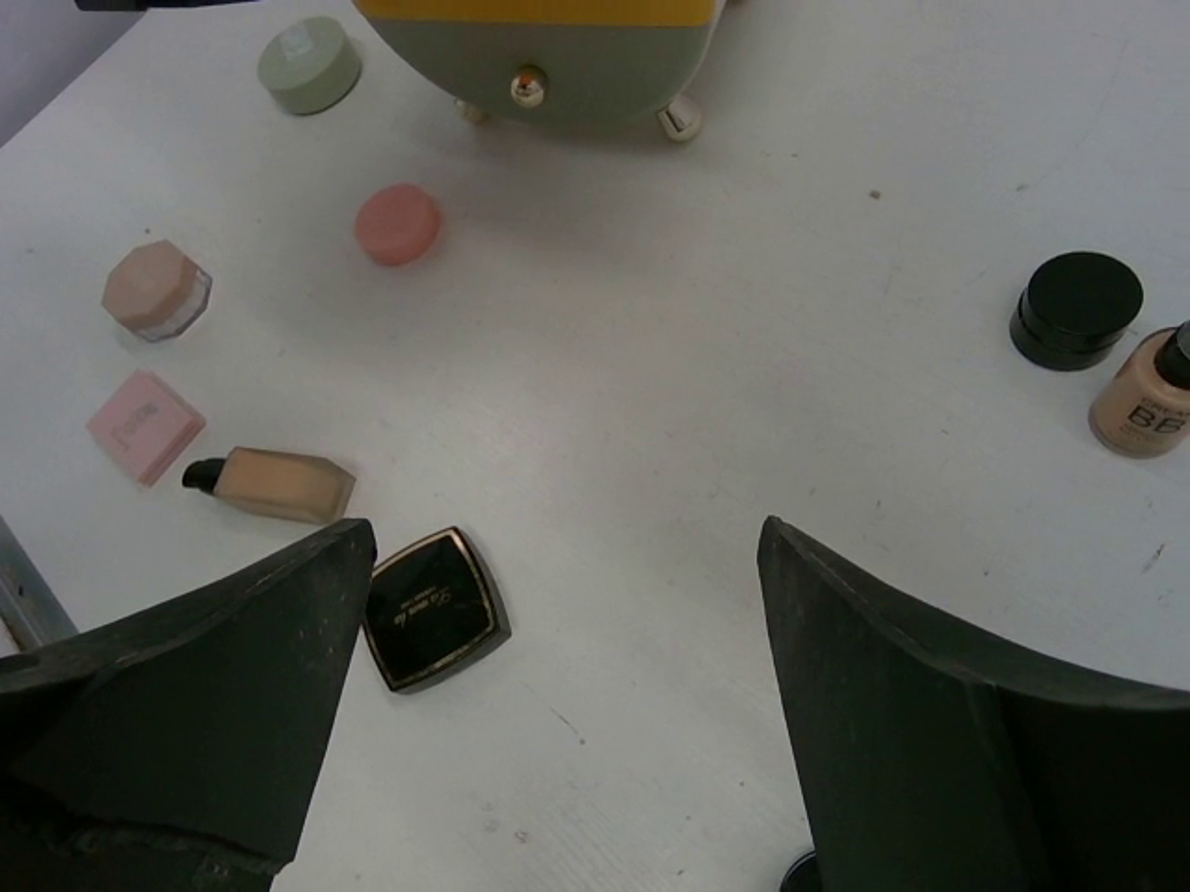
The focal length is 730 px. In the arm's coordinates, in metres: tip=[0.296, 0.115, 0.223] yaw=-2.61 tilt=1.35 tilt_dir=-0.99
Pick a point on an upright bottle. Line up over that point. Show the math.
Upright bottle: at (1138, 394)
Where the gripper would land: (691, 689)
Offset right in the picture ≈ 0.189 m
Offset up in the picture ≈ 0.099 m
Picture right, in the arm's axes = (cos(yaw), sin(yaw)) = (cos(-2.61), sin(-2.61)) = (-0.862, -0.507)
Picture up, in the arm's axes = (-sin(yaw), cos(yaw)) = (0.507, -0.862)
Move = offset right × picture right + offset up × picture up = 0.189 × (-0.862, -0.507) + 0.099 × (0.507, -0.862) = (-0.113, -0.181) m
Goal = tip + move = (0.296, 0.115) + (-0.113, -0.181) = (0.183, -0.066) m
Length of the move = √((-0.113)² + (-0.181)²) = 0.213 m
Lined up before the move (within 0.02 m)? 0.213 ≥ 0.02, so no
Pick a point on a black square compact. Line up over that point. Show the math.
Black square compact: at (432, 608)
Where the gripper would land: (691, 689)
Offset right in the picture ≈ -0.123 m
Offset up in the picture ≈ 0.040 m
Picture right, in the arm's axes = (cos(yaw), sin(yaw)) = (cos(-2.61), sin(-2.61)) = (-0.862, -0.507)
Picture up, in the arm's axes = (-sin(yaw), cos(yaw)) = (0.507, -0.862)
Move = offset right × picture right + offset up × picture up = -0.123 × (-0.862, -0.507) + 0.040 × (0.507, -0.862) = (0.126, 0.028) m
Goal = tip + move = (0.296, 0.115) + (0.126, 0.028) = (0.422, 0.143) m
Length of the move = √(0.126² + 0.028²) = 0.129 m
Lined up before the move (within 0.02 m)? 0.129 ≥ 0.02, so no
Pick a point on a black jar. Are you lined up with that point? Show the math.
Black jar: at (1077, 309)
Where the gripper would land: (691, 689)
Offset right in the picture ≈ 0.184 m
Offset up in the picture ≈ 0.148 m
Picture right, in the arm's axes = (cos(yaw), sin(yaw)) = (cos(-2.61), sin(-2.61)) = (-0.862, -0.507)
Picture up, in the arm's axes = (-sin(yaw), cos(yaw)) = (0.507, -0.862)
Move = offset right × picture right + offset up × picture up = 0.184 × (-0.862, -0.507) + 0.148 × (0.507, -0.862) = (-0.084, -0.221) m
Goal = tip + move = (0.296, 0.115) + (-0.084, -0.221) = (0.212, -0.106) m
Length of the move = √((-0.084)² + (-0.221)²) = 0.236 m
Lined up (within 0.02 m)? 0.236 ≥ 0.02, so no
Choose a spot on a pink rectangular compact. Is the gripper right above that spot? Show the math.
Pink rectangular compact: at (145, 424)
Where the gripper would land: (691, 689)
Offset right in the picture ≈ -0.342 m
Offset up in the picture ≈ 0.172 m
Picture right, in the arm's axes = (cos(yaw), sin(yaw)) = (cos(-2.61), sin(-2.61)) = (-0.862, -0.507)
Picture up, in the arm's axes = (-sin(yaw), cos(yaw)) = (0.507, -0.862)
Move = offset right × picture right + offset up × picture up = -0.342 × (-0.862, -0.507) + 0.172 × (0.507, -0.862) = (0.382, 0.025) m
Goal = tip + move = (0.296, 0.115) + (0.382, 0.025) = (0.678, 0.140) m
Length of the move = √(0.382² + 0.025²) = 0.383 m
Lined up (within 0.02 m)? 0.383 ≥ 0.02, so no
